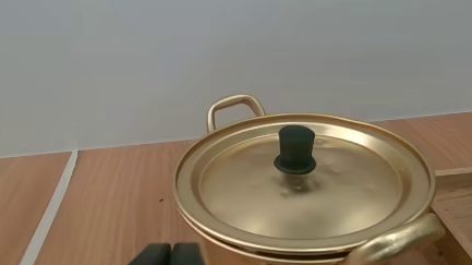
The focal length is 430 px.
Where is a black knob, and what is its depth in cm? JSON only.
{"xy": [295, 140], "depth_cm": 27.0}
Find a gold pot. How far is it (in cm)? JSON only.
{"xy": [301, 205], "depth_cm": 25.2}
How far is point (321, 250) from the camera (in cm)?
21.3
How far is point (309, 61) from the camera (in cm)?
46.1
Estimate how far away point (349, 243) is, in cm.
21.3
